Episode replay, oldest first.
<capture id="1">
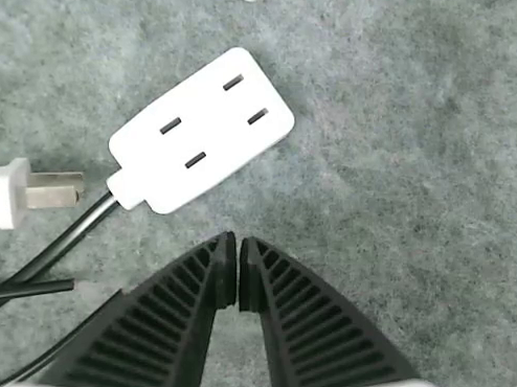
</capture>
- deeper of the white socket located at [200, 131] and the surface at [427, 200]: the surface at [427, 200]
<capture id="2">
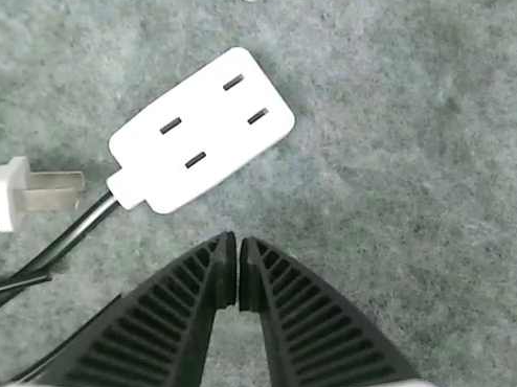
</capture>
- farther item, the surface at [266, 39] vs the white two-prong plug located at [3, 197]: the surface at [266, 39]
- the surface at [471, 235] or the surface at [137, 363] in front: the surface at [137, 363]
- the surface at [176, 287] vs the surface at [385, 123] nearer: the surface at [176, 287]
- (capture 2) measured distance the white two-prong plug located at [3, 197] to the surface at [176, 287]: 5.4 centimeters
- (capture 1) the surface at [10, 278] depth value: 14.5 centimeters
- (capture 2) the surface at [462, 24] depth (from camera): 16.9 centimeters
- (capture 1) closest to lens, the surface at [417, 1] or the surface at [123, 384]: the surface at [123, 384]
